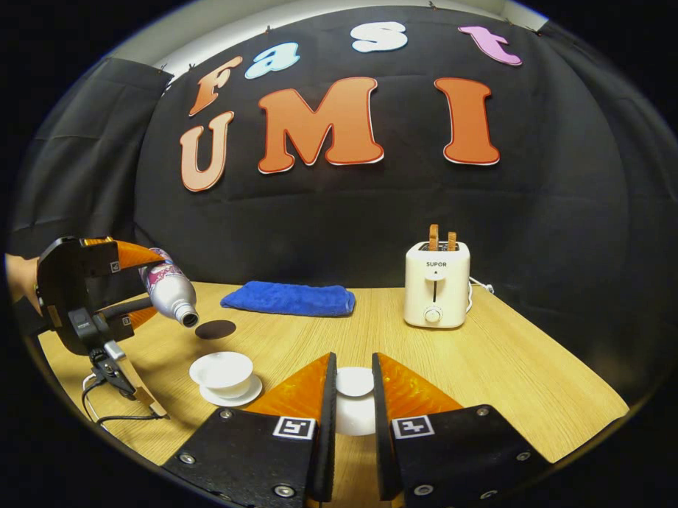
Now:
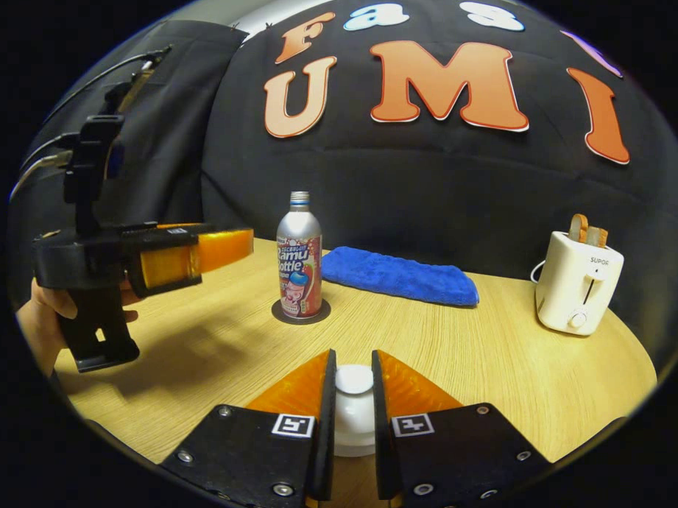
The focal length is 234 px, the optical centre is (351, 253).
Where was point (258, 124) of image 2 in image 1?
[177, 177]
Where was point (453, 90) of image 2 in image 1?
[319, 134]
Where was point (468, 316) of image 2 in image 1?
[342, 323]
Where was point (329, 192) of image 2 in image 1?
[235, 236]
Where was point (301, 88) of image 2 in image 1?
[207, 144]
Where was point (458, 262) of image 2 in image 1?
[348, 281]
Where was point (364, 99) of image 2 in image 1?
[255, 151]
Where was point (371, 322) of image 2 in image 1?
[262, 335]
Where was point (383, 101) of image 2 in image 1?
[267, 153]
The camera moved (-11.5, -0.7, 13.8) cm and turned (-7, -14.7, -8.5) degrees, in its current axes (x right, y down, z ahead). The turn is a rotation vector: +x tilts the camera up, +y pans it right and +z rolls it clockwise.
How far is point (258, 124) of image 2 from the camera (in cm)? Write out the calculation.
Match in image 1: (177, 177)
Lens distortion: too large to triangulate
Depth ≈ 64.1 cm
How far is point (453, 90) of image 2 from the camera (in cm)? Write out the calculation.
Match in image 1: (319, 134)
Lens distortion: too large to triangulate
Depth ≈ 36.5 cm
